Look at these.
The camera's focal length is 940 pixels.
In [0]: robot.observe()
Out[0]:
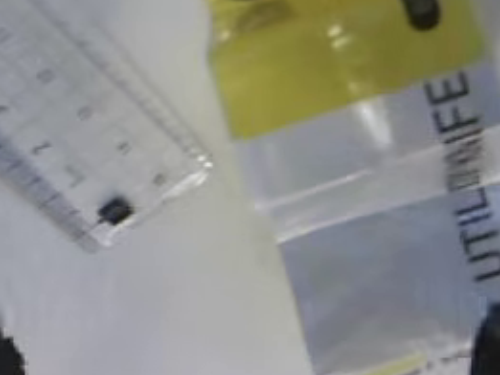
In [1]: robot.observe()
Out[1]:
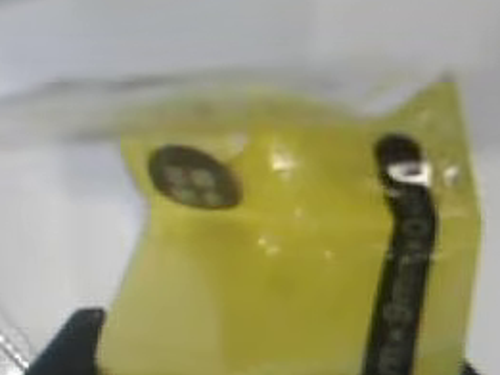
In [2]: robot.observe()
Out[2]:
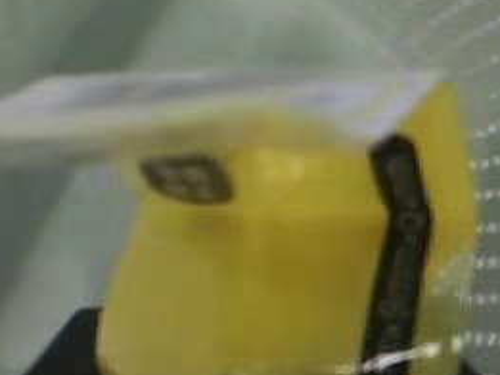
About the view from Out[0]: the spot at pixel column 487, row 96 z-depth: 0.133 m.
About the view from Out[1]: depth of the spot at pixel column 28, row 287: 0.156 m.
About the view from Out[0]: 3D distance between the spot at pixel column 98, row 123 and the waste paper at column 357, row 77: 0.051 m.
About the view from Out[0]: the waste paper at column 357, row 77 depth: 0.136 m.
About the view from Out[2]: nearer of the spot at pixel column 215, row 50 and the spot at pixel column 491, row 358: The spot at pixel column 491, row 358.
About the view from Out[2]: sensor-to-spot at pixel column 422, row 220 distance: 0.088 m.
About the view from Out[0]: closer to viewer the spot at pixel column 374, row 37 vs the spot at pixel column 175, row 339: The spot at pixel column 374, row 37.
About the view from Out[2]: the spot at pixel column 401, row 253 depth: 0.089 m.
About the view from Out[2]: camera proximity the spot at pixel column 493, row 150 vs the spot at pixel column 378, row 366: The spot at pixel column 378, row 366.
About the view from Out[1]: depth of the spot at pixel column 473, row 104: 0.153 m.
